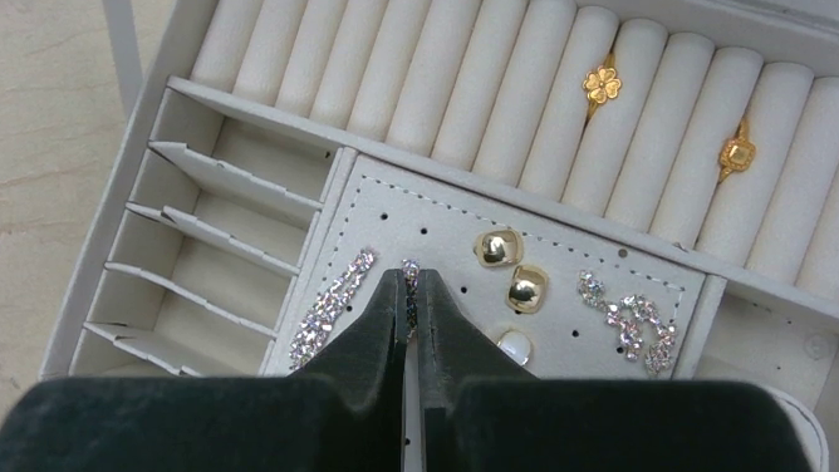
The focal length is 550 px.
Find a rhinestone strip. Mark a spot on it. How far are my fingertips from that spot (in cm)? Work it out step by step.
Where the fingertips would meet: at (412, 279), depth: about 15.0 cm
Rhinestone strip: at (332, 299), depth: about 15.6 cm
Ahead = object depth - fingertip depth = 15.6 - 15.0 = 0.6 cm
Right of the fingertips: about -2.3 cm
Down from the fingertips: about 0.6 cm
Straight-line distance = sqrt(ahead^2 + right^2 + down^2) = sqrt(0.6^2 + (-2.3)^2 + 0.6^2) = 2.5 cm
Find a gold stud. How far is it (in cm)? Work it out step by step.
Location: (528, 286)
Edges: (520, 311), (534, 267)
Span in the image = sqrt((534 - 520)^2 + (311 - 267)^2) = 46 px
Actual span: about 1.3 cm
Depth = focal length * actual span / span in the image = 550 * 1.3 / 46 = 15.5 cm
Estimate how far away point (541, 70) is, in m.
0.159
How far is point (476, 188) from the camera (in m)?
0.154
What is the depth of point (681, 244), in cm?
14.9
